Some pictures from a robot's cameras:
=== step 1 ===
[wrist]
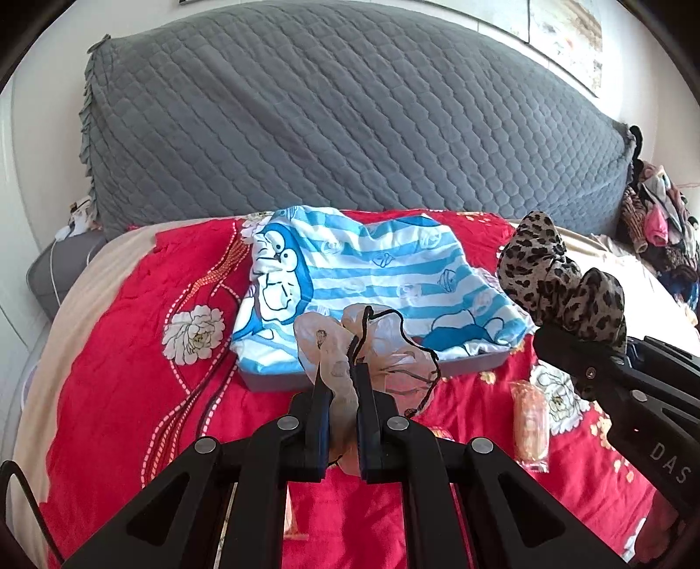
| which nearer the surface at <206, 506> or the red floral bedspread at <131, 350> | The surface at <206, 506>. |
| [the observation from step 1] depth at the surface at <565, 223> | 74.6 centimetres. |
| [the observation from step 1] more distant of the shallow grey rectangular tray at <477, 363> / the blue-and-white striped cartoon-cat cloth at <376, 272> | The blue-and-white striped cartoon-cat cloth. |
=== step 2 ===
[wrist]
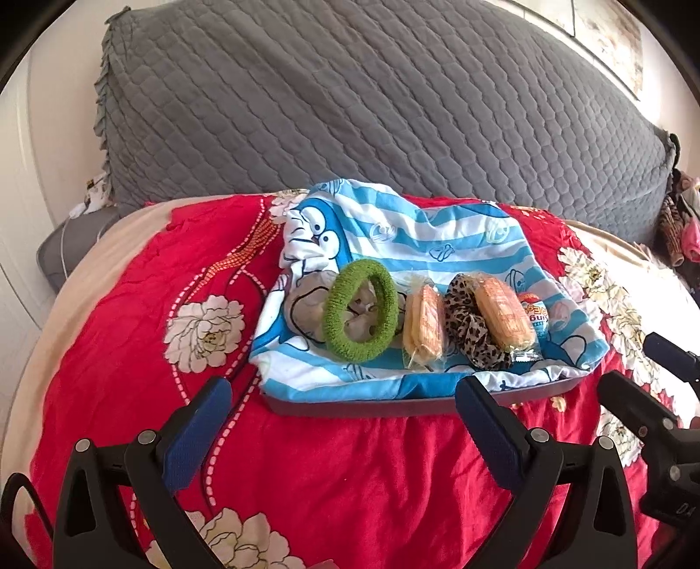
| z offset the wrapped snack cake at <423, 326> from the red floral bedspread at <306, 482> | 4.5 centimetres. |
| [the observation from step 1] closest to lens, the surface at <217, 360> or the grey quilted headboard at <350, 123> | The surface at <217, 360>. |
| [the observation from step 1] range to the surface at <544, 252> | 10.6 centimetres. |
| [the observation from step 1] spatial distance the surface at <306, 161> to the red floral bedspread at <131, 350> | 51.1 centimetres. |
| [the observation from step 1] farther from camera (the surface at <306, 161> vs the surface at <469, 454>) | The surface at <306, 161>. |
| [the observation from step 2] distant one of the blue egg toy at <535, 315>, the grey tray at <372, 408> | The blue egg toy. |
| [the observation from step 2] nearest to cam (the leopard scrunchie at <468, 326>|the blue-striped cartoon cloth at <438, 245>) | The leopard scrunchie. |
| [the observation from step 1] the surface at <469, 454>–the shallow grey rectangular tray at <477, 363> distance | 24.0 centimetres. |
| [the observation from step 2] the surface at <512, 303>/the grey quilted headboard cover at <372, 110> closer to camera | The surface at <512, 303>. |
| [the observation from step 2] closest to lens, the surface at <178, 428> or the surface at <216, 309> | The surface at <178, 428>. |
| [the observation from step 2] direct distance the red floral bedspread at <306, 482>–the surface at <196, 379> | 12.8 centimetres. |
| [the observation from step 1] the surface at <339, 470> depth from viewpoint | 21.0 centimetres. |
